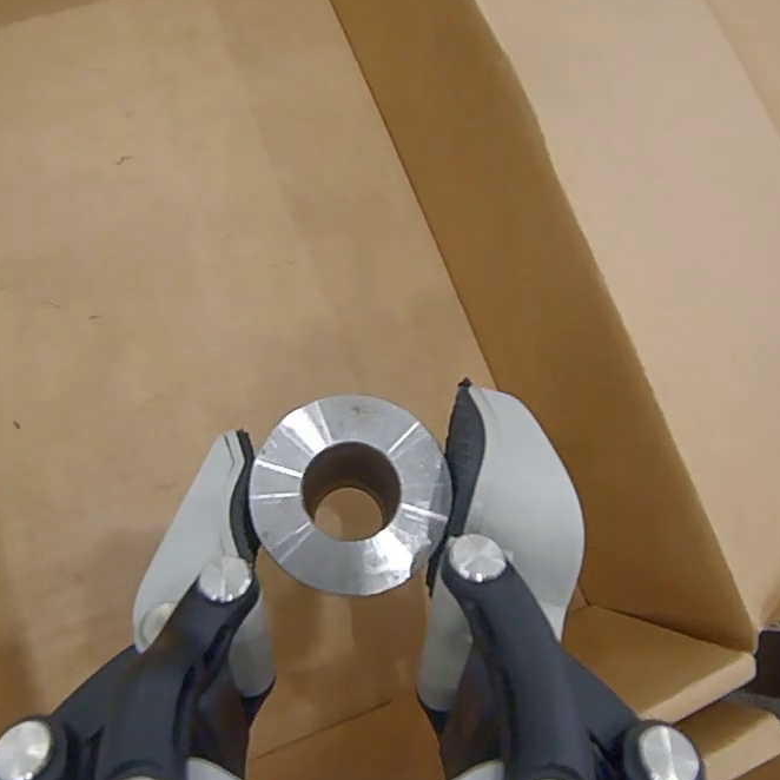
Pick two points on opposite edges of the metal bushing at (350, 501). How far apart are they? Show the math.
Actual span ≈ 3.9 cm
Edge pixels: (350, 395), (350, 596)
Apparent span = 596 - 395 = 201 px
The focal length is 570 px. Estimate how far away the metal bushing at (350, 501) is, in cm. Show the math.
Depth = focal length * actual span / apparent span = 570 * 3.9 / 201 = 11.1 cm
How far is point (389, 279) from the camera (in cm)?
19.5
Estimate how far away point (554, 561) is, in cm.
9.5
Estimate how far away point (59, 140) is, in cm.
19.0
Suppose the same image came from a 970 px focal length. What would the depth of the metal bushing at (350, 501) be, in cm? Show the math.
Depth = focal length * actual span / apparent span = 970 * 3.9 / 201 = 18.8 cm
